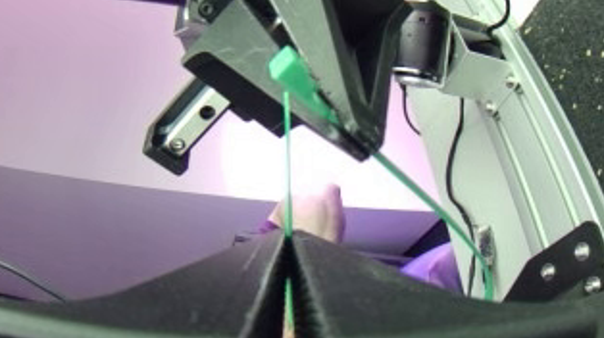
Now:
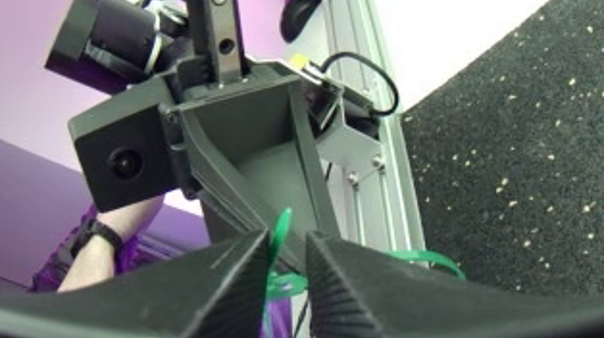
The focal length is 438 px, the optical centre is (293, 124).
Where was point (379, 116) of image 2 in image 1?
[496, 30]
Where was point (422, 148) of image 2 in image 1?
[552, 55]
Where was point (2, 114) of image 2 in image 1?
[115, 159]
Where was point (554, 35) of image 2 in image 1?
out of view
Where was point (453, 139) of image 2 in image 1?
[580, 34]
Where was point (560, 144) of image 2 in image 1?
out of view
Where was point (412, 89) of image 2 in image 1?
[521, 0]
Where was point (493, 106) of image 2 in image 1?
out of view
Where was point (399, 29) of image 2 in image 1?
out of view
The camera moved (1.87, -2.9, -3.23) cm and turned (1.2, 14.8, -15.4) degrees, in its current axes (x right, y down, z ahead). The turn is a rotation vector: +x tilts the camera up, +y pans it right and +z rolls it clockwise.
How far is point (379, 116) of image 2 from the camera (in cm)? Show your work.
In image 1: (496, 30)
Lens distortion: too large to triangulate
Depth by eye ≈ 48.1 cm
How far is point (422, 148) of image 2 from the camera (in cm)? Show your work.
In image 1: (552, 55)
Lens distortion: too large to triangulate
Depth by eye ≈ 45.1 cm
